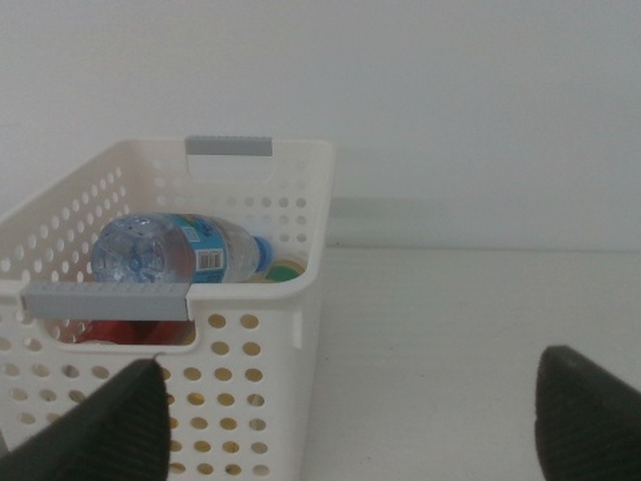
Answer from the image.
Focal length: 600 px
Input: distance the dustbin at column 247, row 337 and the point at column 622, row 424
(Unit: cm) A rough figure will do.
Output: 20 centimetres
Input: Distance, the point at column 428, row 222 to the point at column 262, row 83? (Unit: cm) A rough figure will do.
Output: 22 centimetres
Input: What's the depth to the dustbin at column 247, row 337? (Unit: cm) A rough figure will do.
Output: 27 centimetres
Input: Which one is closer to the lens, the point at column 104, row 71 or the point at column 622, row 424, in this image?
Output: The point at column 622, row 424
